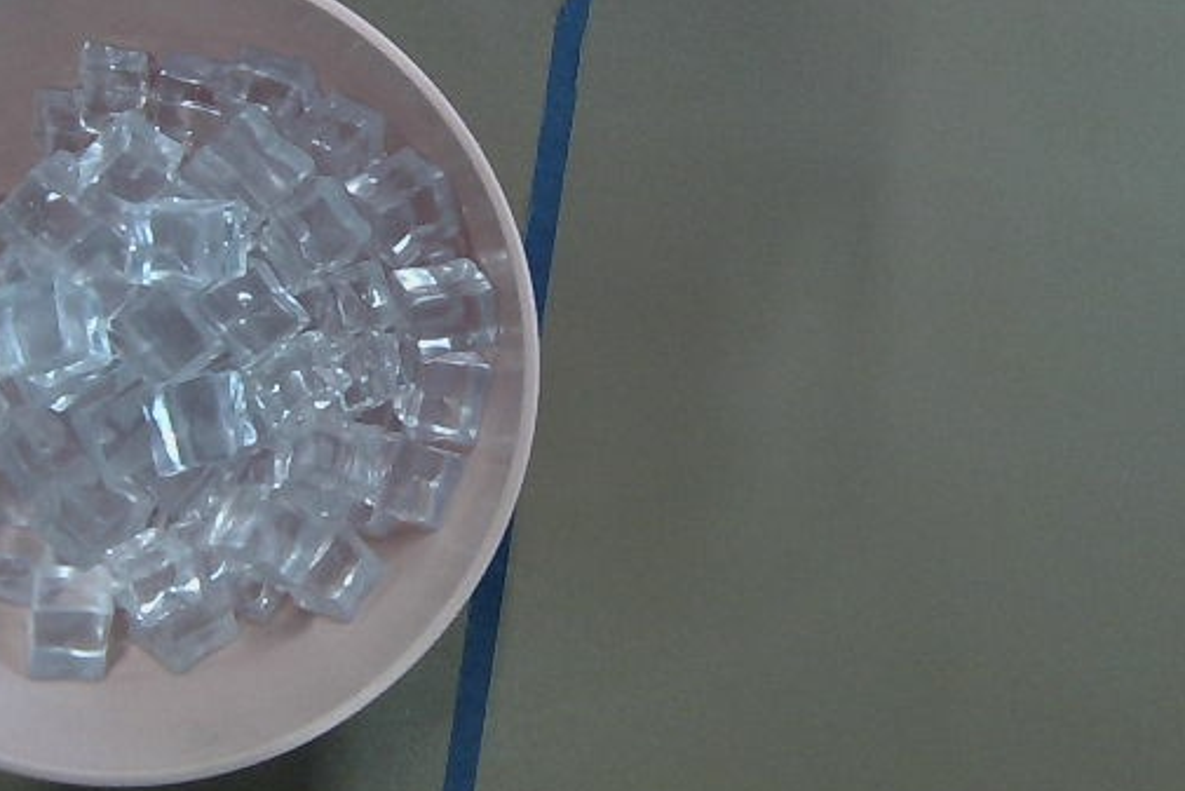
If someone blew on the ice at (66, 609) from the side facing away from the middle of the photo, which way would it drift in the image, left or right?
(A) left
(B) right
B
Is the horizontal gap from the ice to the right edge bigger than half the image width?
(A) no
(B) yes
B
